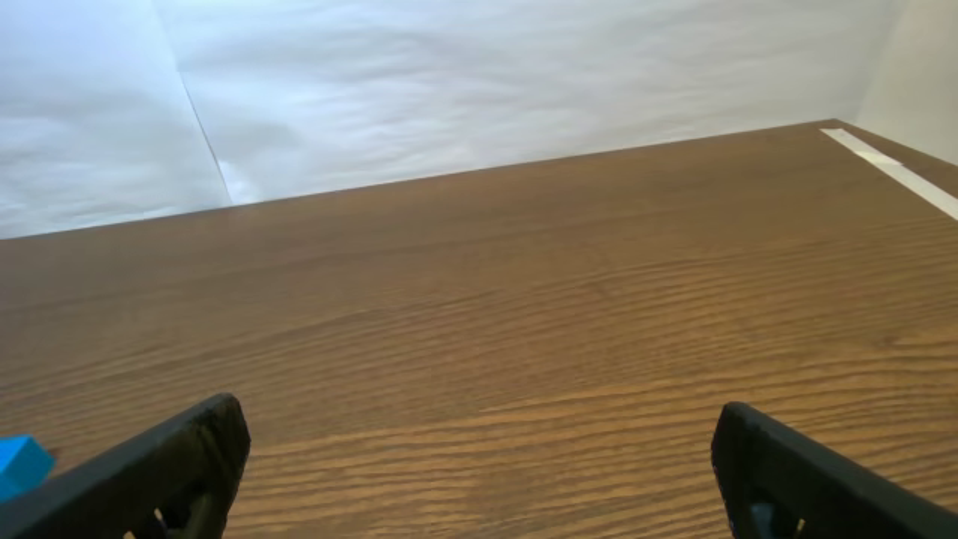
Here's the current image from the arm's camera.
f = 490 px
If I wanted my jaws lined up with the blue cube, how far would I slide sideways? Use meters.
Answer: Left: 0.274 m.
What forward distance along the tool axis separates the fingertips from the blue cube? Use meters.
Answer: 0.092 m.
